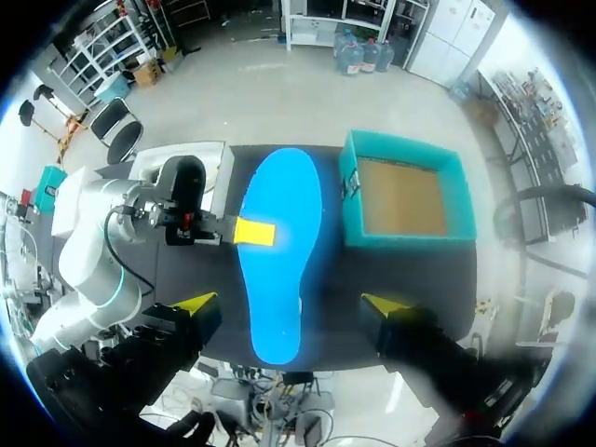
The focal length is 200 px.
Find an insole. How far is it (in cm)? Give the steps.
Pixel: (282, 197)
Opposite edges: (239, 252), (308, 258)
Apparent size = sqrt((308 - 239)**2 + (258 - 252)**2) = 69 px
True size ~ 7.5 cm
Depth = focal length * true size / apparent size = 200 * 7.5 / 69 = 21.7 cm
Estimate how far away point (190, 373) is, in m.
1.096
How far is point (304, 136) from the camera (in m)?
1.499
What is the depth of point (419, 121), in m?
1.571
